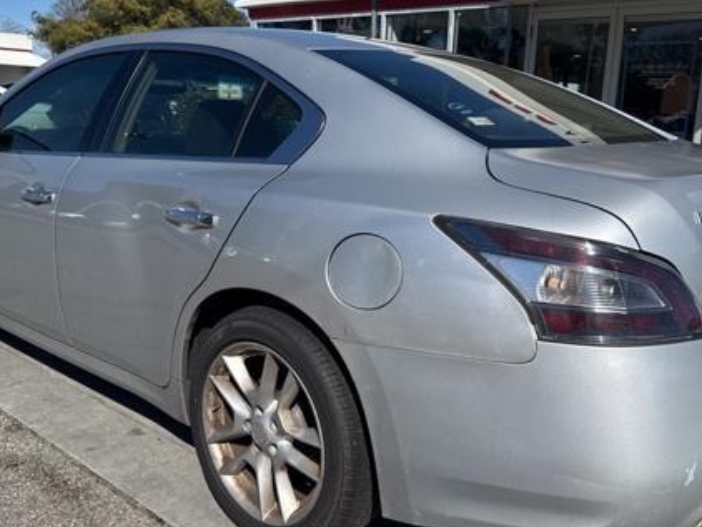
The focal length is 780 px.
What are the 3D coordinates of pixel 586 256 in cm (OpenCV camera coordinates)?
(54, -2, 180)

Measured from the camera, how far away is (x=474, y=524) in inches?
79.9

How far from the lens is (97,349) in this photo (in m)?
3.06

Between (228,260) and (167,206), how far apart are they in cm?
39

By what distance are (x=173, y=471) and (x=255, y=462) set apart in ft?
2.02

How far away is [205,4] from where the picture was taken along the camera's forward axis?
113ft

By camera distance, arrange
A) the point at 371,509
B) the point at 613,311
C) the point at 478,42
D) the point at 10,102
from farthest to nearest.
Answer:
the point at 478,42 > the point at 10,102 > the point at 371,509 > the point at 613,311

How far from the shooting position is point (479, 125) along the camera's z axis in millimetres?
2303

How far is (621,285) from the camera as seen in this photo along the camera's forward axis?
1799 millimetres

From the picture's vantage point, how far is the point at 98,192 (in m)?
2.90

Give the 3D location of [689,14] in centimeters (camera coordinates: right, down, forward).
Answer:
(359, -265, 827)

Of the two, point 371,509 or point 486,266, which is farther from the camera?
point 371,509

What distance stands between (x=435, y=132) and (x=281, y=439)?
1024 millimetres

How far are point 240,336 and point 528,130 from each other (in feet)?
3.57

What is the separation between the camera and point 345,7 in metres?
11.8

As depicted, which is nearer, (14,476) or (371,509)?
(371,509)

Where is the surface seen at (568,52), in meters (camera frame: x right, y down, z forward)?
(2.62, -2.55, 9.40)

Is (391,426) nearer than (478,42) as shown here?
Yes

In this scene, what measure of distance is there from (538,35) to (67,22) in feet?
97.7

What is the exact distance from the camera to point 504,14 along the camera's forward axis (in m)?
10.1

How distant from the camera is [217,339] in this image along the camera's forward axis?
8.14ft

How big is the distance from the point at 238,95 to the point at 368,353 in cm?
113

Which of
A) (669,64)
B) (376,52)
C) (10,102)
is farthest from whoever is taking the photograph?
(669,64)
